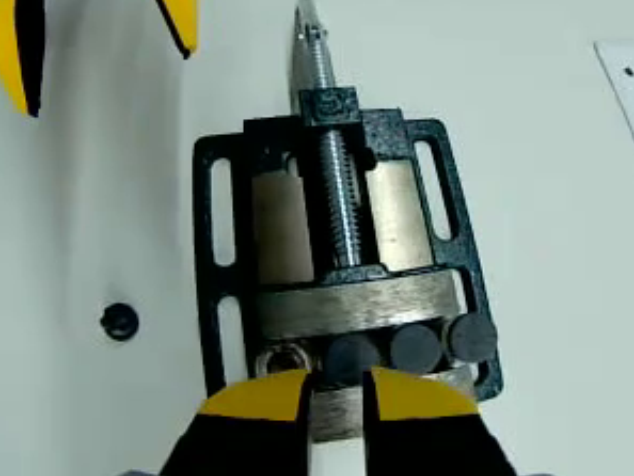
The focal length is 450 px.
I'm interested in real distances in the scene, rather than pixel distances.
A straight line from the spot at pixel (x=460, y=94) to the spot at pixel (x=539, y=316) would be 0.138 metres long.
A straight line from the spot at pixel (x=385, y=62) to the spot at pixel (x=496, y=77) would be 0.074 metres long.
A straight line from the spot at pixel (x=366, y=227) to the spot at pixel (x=485, y=244) would be 0.070 metres long.
The camera sees the spot at pixel (x=496, y=77) at a depth of 0.258 metres.
The estimated depth of the spot at pixel (x=539, y=316) from the camera is 0.217 metres.
